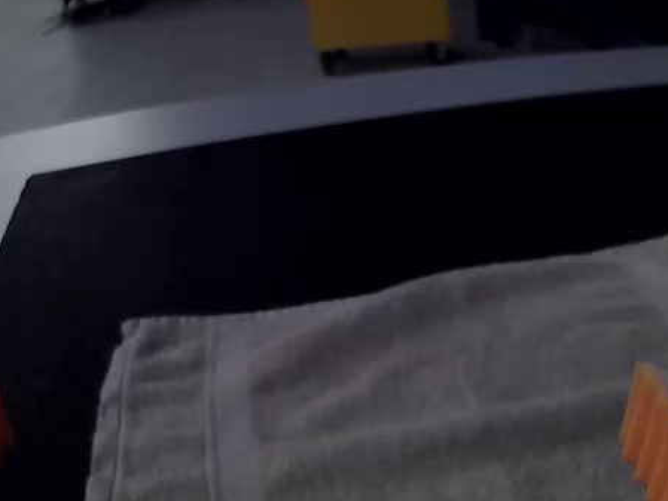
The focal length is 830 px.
Q1. Distance to point [244, 58] exceeds distance to point [580, 442] by how much?
A1. With point [580, 442] set to zero depth, point [244, 58] sits at 378.1 centimetres.

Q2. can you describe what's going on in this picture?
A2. a greyish towel is lying on a black surface with a pale border, with orange gripper fingers showing at the left and right edges. behind it there's a grey floor with a yellow object on dark wheels. the whole picture is fairly dim and a bit blurry.

Q3. I'd like the distance from the camera to point [347, 30].
A3. Point [347, 30] appears at a camera distance of 377.4 centimetres.

Q4. Between the towel seen at [432, 425] and point [34, 289], which is nearer the lens?
A4. From the camera's viewpoint, the closer of point [34, 289] and the towel seen at [432, 425] is the towel seen at [432, 425].

Q5. What is the direct line distance between the towel seen at [432, 425] and point [540, 88]?
A5. The segment joining the towel seen at [432, 425] and point [540, 88] has a length of 65.9 centimetres.

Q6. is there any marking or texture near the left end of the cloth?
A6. yes, a smooth, flat band runs across the fuzzy fabric near its left end.

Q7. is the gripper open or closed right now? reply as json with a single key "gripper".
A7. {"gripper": "open"}

